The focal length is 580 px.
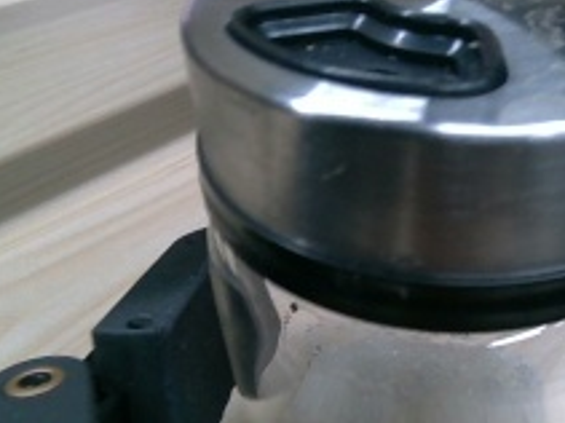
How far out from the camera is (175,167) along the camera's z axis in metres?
0.21

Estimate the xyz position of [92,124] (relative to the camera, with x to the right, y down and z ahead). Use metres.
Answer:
(-0.070, -0.032, 0.233)

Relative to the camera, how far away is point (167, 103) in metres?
0.24

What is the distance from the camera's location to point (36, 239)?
18.1 centimetres

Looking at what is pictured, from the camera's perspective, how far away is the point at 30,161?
0.701 feet

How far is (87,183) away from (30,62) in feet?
0.34

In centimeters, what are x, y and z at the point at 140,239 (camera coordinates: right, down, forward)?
(-4.0, 0.8, 17.7)

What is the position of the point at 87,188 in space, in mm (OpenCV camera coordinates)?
(-62, -7, 200)

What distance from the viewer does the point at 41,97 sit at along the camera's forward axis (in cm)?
25.0

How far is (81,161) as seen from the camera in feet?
0.70

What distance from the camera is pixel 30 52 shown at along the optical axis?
286 millimetres

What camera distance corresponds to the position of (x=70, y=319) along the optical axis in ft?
0.50

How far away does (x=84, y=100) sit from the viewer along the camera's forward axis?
248 millimetres
